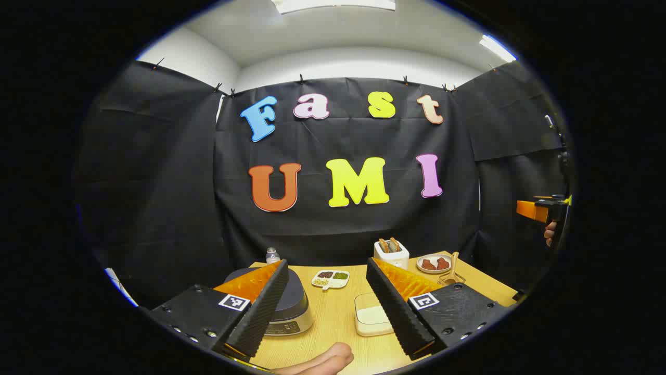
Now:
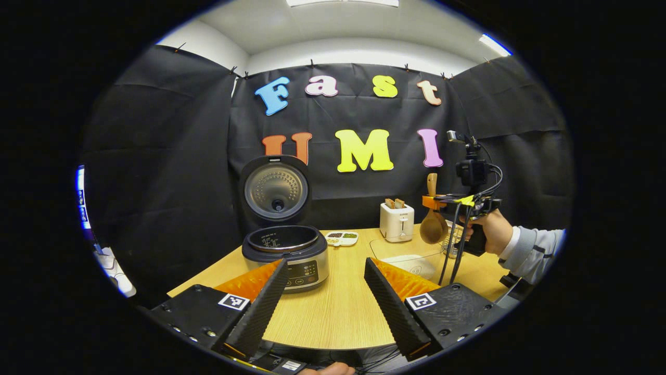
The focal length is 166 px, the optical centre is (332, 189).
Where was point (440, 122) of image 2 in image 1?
[442, 144]
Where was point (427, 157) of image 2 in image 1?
[426, 186]
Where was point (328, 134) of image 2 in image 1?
[319, 164]
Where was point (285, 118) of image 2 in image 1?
[273, 145]
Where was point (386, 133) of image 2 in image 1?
[382, 161]
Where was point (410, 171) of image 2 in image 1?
[407, 202]
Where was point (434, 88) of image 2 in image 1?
[435, 104]
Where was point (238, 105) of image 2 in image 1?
[224, 129]
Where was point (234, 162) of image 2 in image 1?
[221, 194]
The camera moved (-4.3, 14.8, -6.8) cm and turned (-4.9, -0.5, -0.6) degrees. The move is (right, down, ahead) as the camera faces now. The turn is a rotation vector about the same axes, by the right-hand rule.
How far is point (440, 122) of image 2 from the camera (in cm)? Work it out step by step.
Same point in image 1: (442, 144)
Lens distortion: too large to triangulate
Depth by eye ≈ 94.4 cm
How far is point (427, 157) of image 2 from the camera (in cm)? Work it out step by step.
Same point in image 1: (426, 186)
Lens distortion: too large to triangulate
Depth by eye ≈ 96.1 cm
